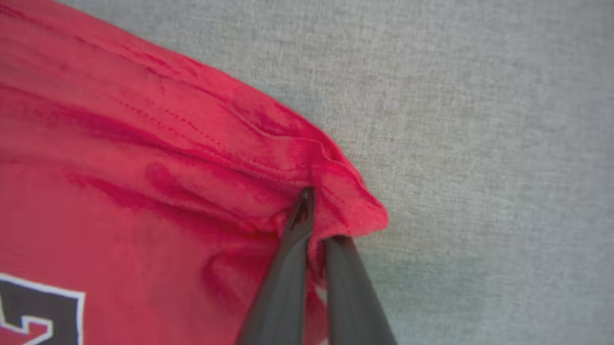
Depth estimate for the garment seen at x=144, y=167, please. (in metres) Just the number. -> 0.085
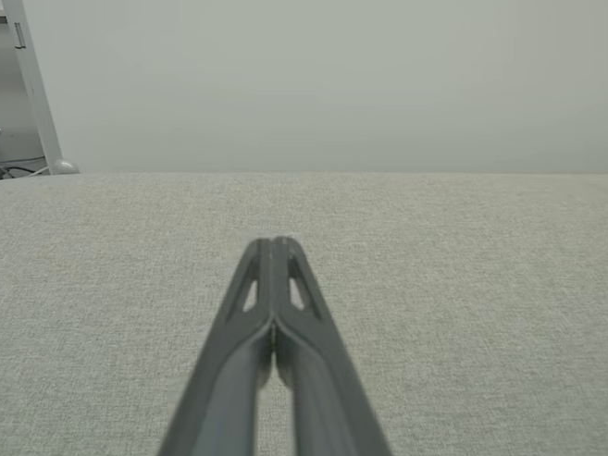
Depth estimate for the spot at x=508, y=411, please. (in metres) Just the number. -> 0.236
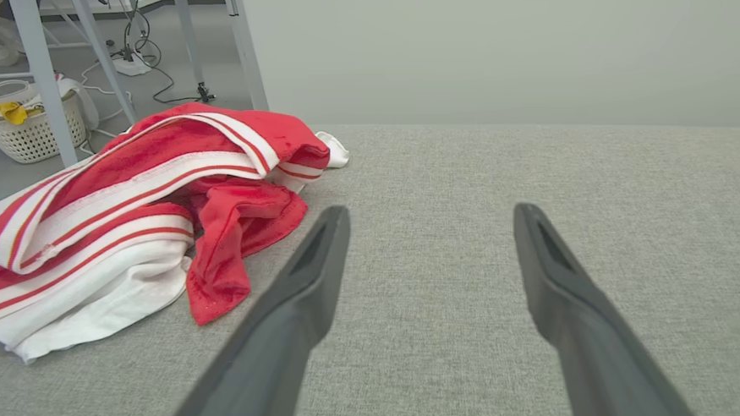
Depth estimate for the white lattice basket seen at x=39, y=138, please. (in metres) Just the number. -> 1.111
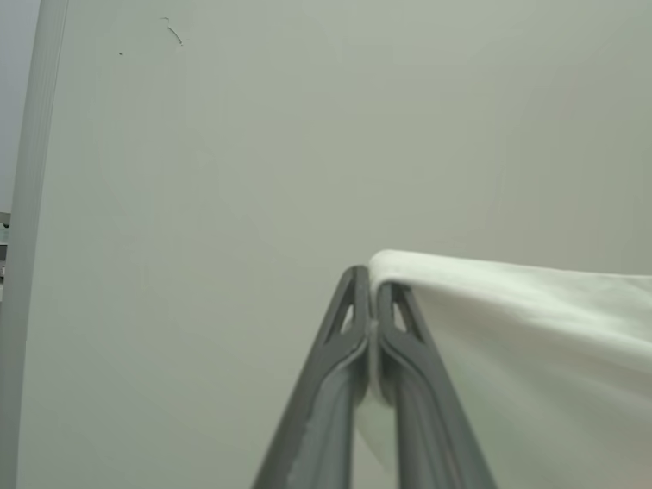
Depth estimate for the pale wall seen at x=408, y=127, please. (in metres) Just the number. -> 0.423
